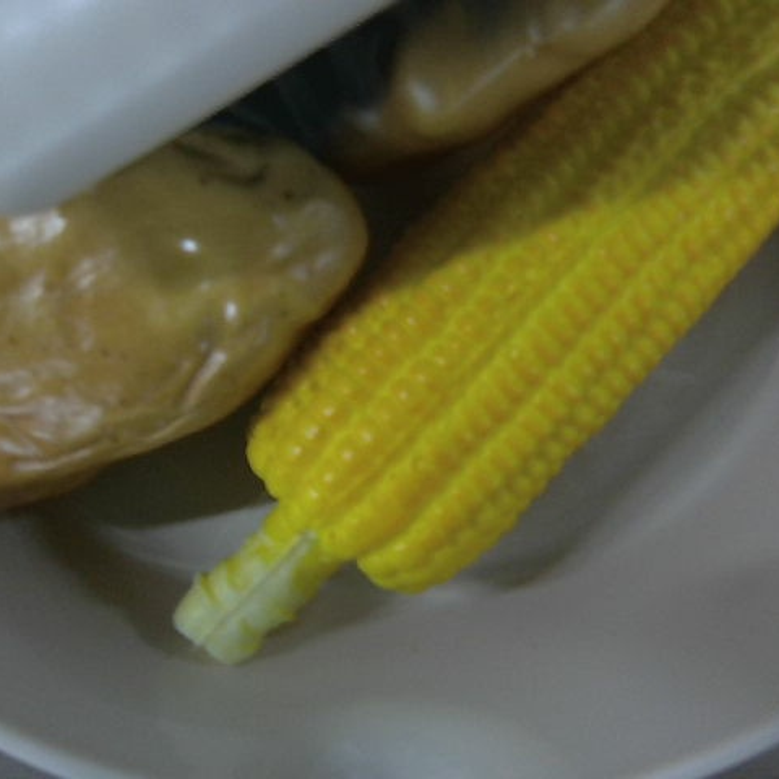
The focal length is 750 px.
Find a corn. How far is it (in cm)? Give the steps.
Position in the image: (542, 359)
Opposite edges: (421, 229), (619, 407)
Size in the image = √((619 − 421)² + (407 − 229)²) = 266 px
True size ≈ 4.7 cm
Distance = focal length × true size ÷ size in the image = 750 × 4.7 ÷ 266 = 13.3 cm
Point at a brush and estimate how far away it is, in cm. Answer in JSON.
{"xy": [72, 83], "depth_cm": 9.4}
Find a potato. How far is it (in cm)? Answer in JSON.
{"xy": [106, 325], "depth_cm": 12.1}
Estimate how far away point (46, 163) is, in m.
0.099
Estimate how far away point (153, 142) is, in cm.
10.2
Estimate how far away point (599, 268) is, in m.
0.127
